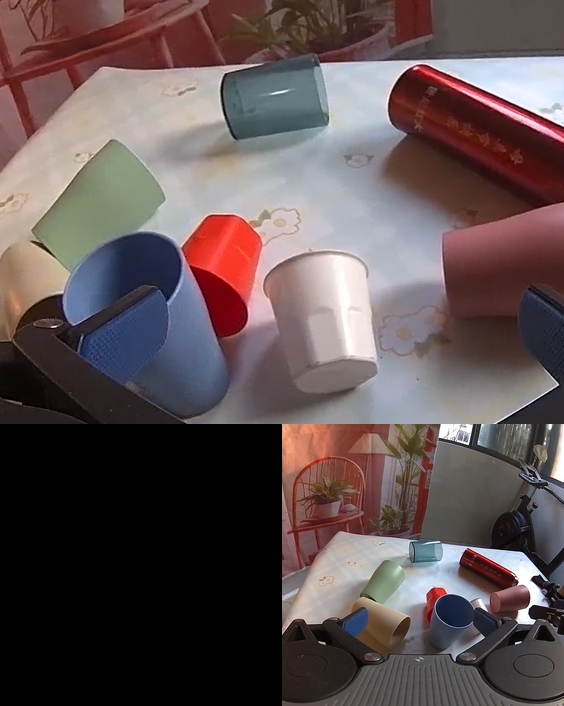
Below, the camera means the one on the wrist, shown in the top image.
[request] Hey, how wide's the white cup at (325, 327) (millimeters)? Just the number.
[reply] 53
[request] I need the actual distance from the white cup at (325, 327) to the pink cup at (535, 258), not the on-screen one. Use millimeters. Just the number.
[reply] 119
